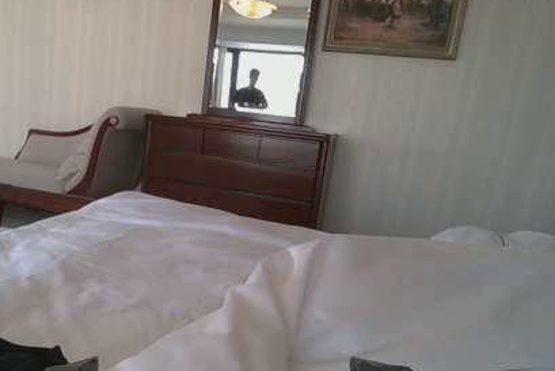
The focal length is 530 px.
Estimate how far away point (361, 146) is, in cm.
344.1
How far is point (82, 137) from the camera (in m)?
3.97
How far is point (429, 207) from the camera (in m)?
3.38
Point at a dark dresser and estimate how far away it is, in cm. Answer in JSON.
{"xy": [262, 170], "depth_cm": 320.0}
